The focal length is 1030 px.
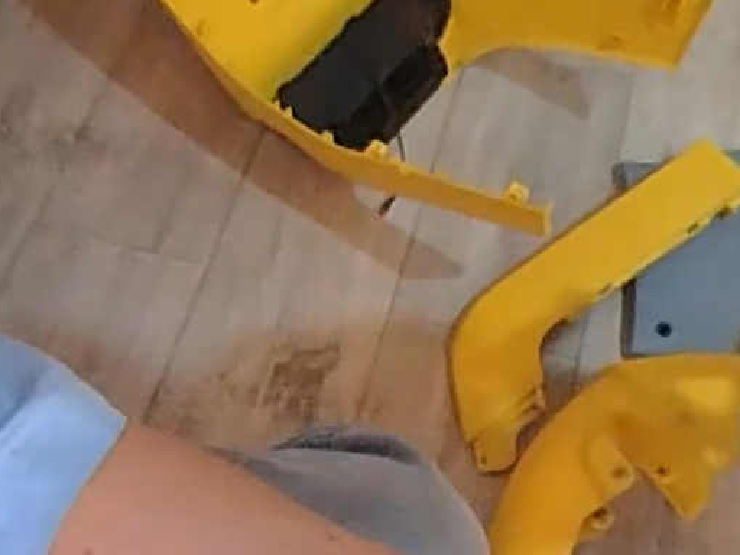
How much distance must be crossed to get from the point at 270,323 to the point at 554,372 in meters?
0.29

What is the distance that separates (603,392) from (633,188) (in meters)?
0.25

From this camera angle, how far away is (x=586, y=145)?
1.16m

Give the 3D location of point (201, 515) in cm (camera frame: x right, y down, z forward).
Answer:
(-5.8, 8.2, 35.7)

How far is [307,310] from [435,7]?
0.38 metres

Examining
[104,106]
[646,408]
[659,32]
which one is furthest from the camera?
[104,106]

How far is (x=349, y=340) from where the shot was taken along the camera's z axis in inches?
41.19

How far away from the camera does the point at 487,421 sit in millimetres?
975

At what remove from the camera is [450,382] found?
1007mm

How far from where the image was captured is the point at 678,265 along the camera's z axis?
3.403 ft

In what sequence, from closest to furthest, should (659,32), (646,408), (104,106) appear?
(646,408) → (659,32) → (104,106)

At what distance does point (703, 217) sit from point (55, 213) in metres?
0.69

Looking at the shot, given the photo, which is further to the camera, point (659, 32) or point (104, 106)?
point (104, 106)

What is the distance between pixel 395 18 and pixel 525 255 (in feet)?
1.04

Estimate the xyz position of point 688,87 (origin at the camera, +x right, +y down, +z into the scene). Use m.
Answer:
(0.356, -0.213, 1.140)

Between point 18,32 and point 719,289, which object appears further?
point 18,32

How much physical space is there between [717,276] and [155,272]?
57.9cm

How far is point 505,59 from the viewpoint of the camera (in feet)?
3.97

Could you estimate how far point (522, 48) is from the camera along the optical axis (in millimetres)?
1158

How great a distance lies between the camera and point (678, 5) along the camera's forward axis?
39.12 inches

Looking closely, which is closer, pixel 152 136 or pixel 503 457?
pixel 503 457

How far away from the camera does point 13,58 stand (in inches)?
45.80

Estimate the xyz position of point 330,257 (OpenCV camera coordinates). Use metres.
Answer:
(-0.042, -0.021, 1.087)
